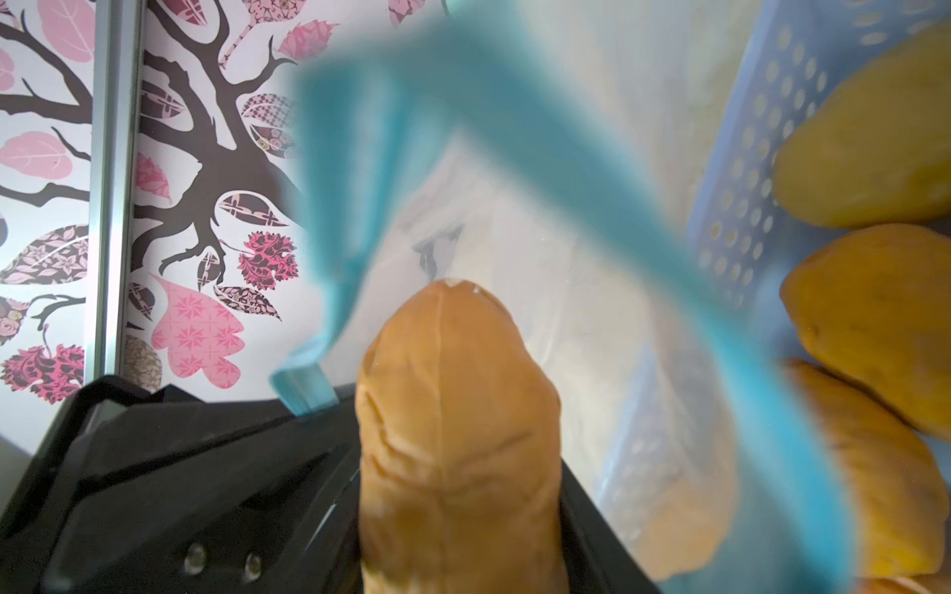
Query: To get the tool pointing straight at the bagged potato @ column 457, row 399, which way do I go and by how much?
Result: 0.2 cm to the left / 3.6 cm up
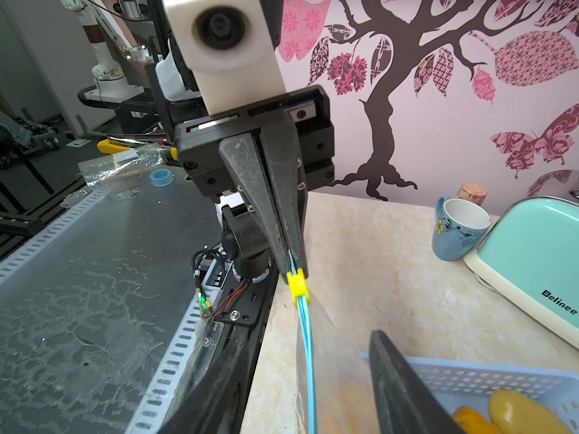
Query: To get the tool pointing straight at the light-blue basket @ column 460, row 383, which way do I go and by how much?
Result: 19.3 cm to the right / 23.7 cm down
